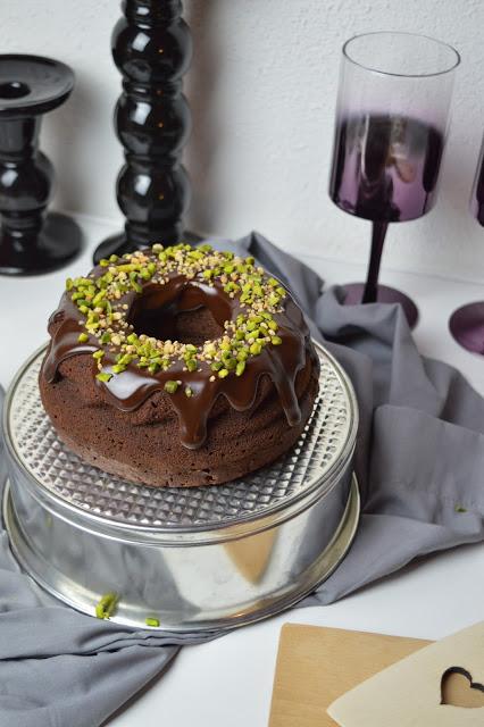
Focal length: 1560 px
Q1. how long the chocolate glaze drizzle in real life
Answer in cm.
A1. about 18.2 cm

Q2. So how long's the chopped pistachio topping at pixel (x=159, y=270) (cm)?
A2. about 14.8 cm

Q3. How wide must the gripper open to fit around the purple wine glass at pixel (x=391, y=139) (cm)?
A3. about 8.7 cm

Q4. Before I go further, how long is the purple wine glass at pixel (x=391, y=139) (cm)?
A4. about 21.9 cm

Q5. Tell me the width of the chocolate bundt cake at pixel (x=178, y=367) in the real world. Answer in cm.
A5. about 18.8 cm

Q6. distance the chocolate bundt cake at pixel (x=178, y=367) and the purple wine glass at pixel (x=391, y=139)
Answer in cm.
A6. about 32.8 cm

